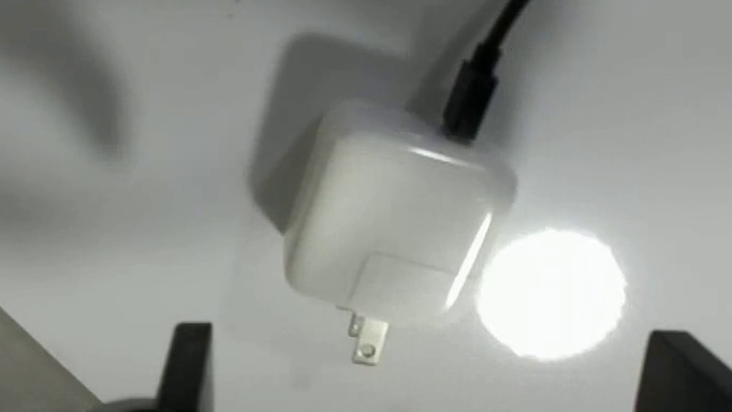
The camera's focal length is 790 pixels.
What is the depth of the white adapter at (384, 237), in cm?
18.5
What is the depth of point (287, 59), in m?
0.192
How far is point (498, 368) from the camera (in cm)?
23.1
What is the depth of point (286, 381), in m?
0.236
